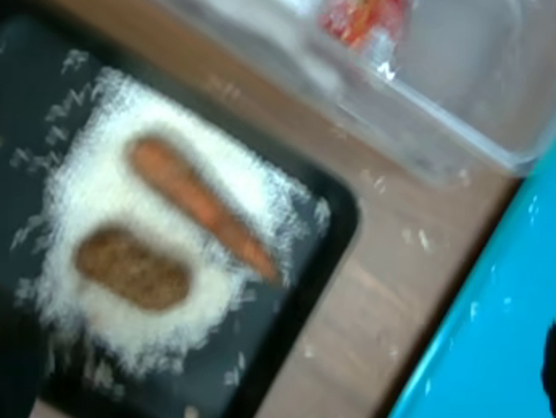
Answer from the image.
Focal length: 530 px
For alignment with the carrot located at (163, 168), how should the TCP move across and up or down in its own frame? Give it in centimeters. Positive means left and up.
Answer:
+7.8, -7.3
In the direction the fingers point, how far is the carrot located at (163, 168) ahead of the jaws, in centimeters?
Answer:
20.2
